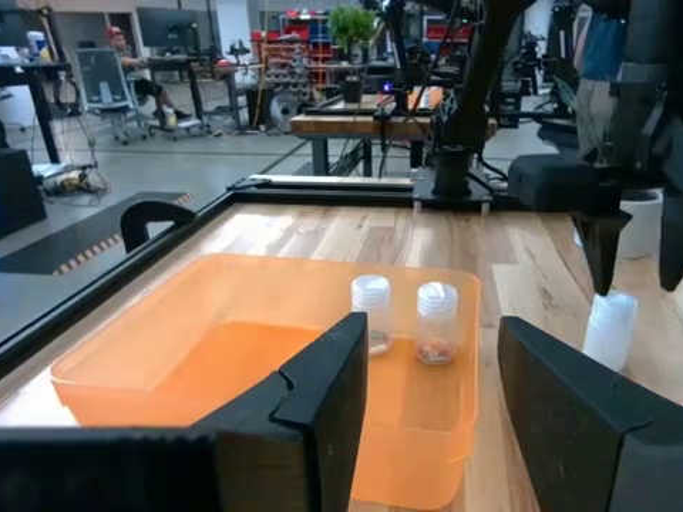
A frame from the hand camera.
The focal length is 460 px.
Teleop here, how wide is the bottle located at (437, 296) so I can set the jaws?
Somewhere near 3.2 cm.
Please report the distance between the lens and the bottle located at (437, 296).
That's 36.6 cm.
